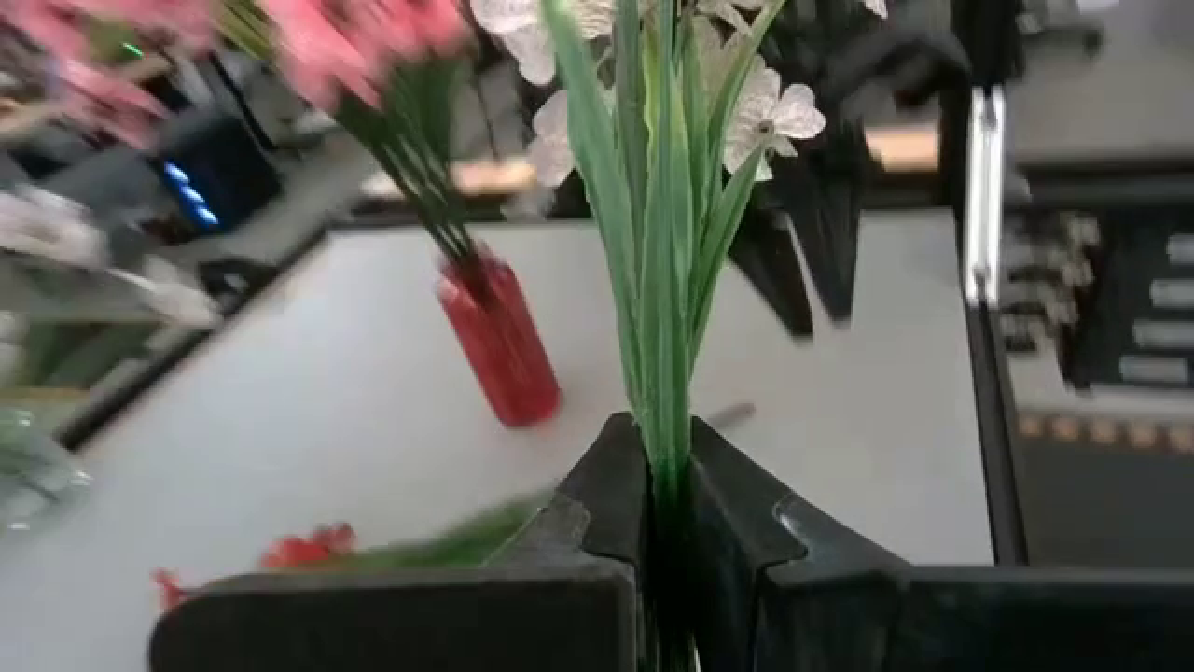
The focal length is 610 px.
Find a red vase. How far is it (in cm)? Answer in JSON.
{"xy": [478, 290], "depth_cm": 38.0}
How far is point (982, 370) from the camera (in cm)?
37.9
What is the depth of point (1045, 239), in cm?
49.6
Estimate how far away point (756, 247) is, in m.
0.29
